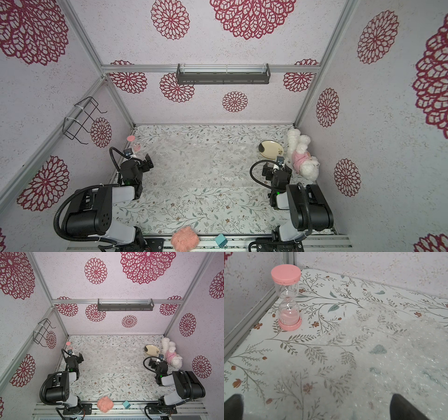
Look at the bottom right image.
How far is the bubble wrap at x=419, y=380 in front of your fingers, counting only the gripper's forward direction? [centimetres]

9.1 cm

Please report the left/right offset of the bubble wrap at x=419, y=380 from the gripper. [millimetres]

right by 142 mm

